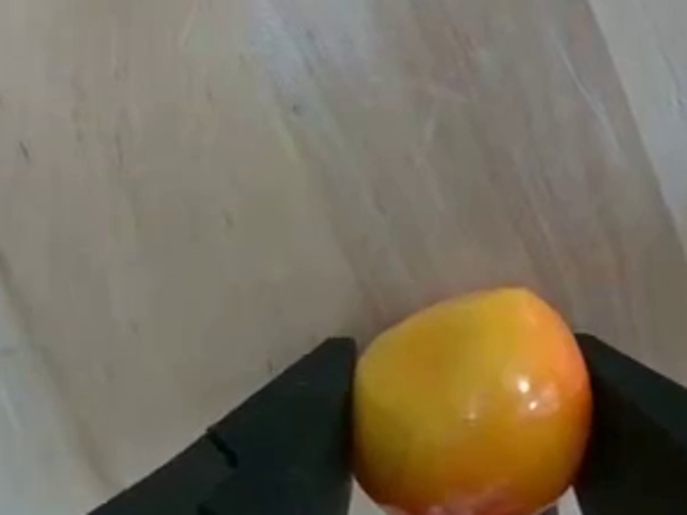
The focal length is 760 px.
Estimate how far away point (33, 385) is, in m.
0.11
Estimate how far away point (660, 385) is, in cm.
8.7
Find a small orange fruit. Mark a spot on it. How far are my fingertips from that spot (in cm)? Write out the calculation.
Where the fingertips would meet: at (477, 379), depth ≈ 10.9 cm
Small orange fruit: at (471, 411), depth ≈ 8.3 cm
Ahead = object depth − fingertip depth = 8.3 − 10.9 = -2.6 cm
Right of the fingertips ≈ -0.3 cm
Down from the fingertips ≈ -0.1 cm
Total distance = √(ahead² + right² + down²) = √((-2.6)² + (-0.3)² + (-0.1)²) = 2.6 cm
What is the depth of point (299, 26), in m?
0.10
